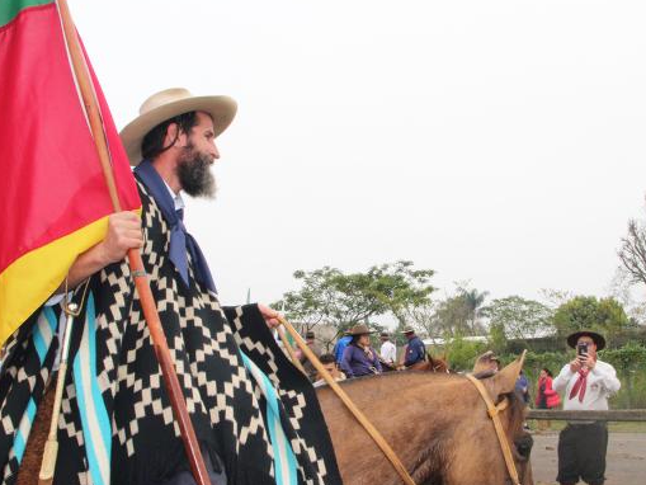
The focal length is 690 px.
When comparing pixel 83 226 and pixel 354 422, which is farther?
pixel 354 422

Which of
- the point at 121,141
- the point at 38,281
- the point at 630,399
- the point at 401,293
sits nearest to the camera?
the point at 38,281

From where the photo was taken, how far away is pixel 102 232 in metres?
2.40

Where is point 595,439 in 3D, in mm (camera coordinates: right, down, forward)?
(3234, 2339, 8005)

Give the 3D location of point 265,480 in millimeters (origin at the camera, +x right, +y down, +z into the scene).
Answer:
(-198, 830, 2408)

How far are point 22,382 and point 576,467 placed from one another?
721 centimetres

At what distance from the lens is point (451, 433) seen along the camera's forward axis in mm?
3258

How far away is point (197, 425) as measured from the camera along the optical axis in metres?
2.35

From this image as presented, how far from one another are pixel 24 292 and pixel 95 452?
569 millimetres

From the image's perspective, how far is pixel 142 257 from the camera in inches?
101

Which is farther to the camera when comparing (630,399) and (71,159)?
(630,399)

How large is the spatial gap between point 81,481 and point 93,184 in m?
1.00

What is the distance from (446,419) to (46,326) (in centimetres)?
183

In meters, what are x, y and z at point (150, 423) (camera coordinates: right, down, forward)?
(-0.57, 0.60, 2.31)

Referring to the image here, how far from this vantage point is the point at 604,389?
858 cm

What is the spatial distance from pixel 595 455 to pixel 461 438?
5.49m

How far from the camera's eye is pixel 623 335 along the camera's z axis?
3456cm

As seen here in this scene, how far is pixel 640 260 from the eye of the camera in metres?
38.4

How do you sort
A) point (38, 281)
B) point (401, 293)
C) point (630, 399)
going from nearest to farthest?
point (38, 281) → point (630, 399) → point (401, 293)

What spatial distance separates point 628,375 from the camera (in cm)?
2226

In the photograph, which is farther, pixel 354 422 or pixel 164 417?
pixel 354 422

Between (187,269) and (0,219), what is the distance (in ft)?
2.16

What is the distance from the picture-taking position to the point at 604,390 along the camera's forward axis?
860cm
